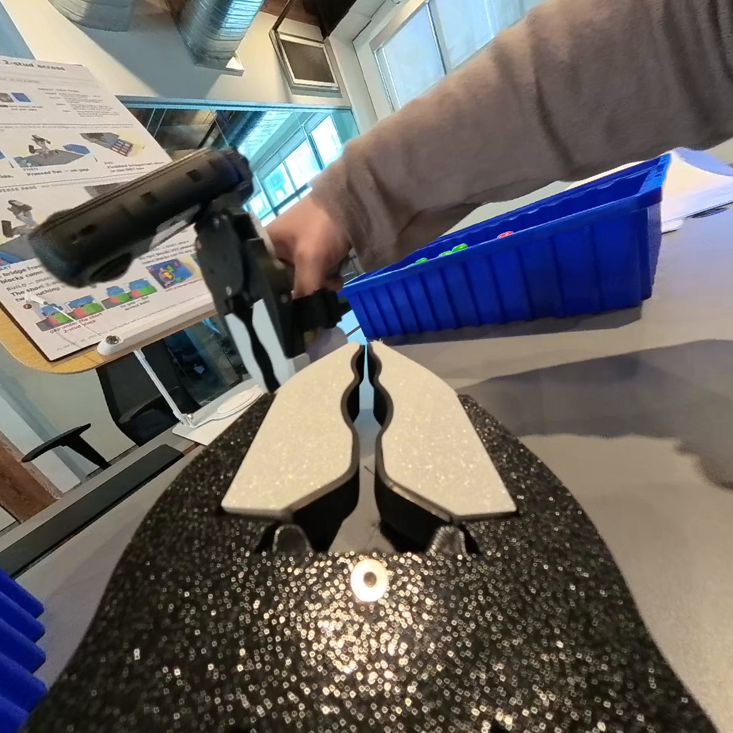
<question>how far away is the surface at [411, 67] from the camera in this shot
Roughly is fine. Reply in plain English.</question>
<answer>Along the camera's viewing axis, the surface at [411, 67] is 140 inches out.</answer>
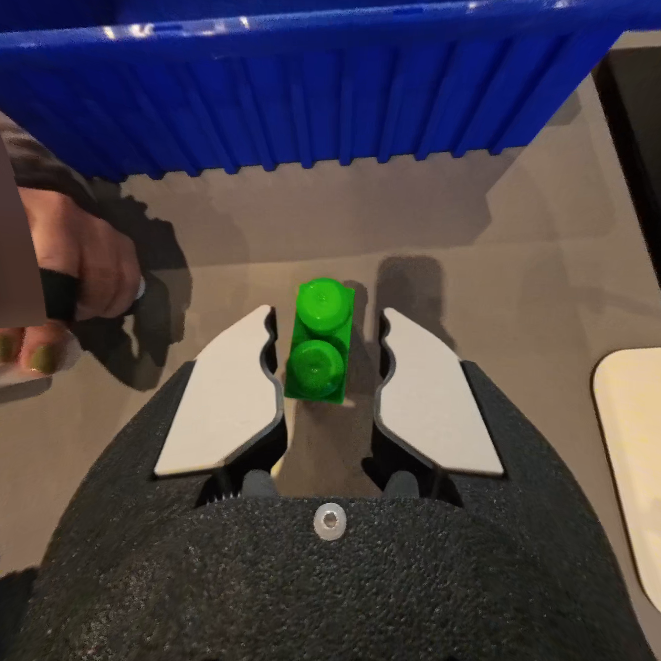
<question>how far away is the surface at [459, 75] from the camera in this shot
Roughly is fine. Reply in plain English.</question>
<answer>Along the camera's viewing axis, the surface at [459, 75] is 7 inches out.</answer>
